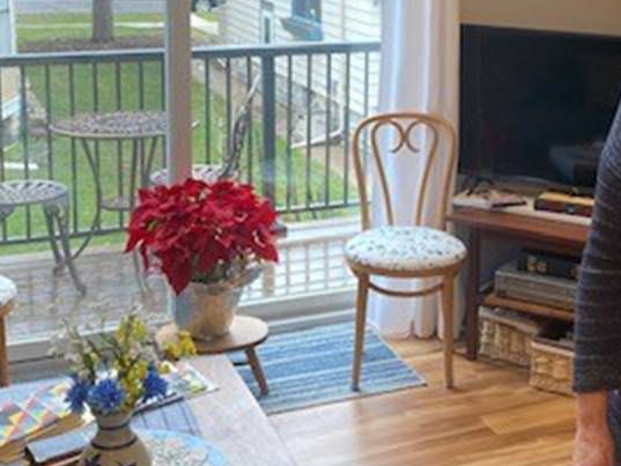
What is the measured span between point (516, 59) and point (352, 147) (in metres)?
0.69

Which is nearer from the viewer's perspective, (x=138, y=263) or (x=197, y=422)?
(x=197, y=422)

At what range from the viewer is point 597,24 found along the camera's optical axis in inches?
181

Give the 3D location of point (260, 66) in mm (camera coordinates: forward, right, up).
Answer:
(4535, -179, 606)

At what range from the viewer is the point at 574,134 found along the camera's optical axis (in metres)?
4.12

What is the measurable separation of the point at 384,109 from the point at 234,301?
3.52ft

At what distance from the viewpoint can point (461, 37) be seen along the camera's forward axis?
14.0 feet

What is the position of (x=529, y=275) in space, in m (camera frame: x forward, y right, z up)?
(4.18, 0.74, -0.15)

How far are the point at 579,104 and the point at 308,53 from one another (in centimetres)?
104

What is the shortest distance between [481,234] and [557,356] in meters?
0.58

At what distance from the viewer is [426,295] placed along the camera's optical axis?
4221 millimetres

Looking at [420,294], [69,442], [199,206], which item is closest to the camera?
[69,442]

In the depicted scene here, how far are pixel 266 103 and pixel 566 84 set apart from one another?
115 centimetres

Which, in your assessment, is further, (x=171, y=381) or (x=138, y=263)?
(x=138, y=263)

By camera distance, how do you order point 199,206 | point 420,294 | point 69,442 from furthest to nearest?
1. point 420,294
2. point 199,206
3. point 69,442

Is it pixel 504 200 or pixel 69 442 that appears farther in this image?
pixel 504 200

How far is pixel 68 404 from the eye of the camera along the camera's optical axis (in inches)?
97.7

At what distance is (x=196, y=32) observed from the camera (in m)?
4.30

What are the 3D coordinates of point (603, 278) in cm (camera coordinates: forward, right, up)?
(171, 41, -6)

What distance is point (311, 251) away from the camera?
4838mm

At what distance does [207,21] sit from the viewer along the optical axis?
4318mm

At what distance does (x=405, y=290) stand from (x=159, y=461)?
6.72 ft

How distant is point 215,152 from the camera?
4.49 meters
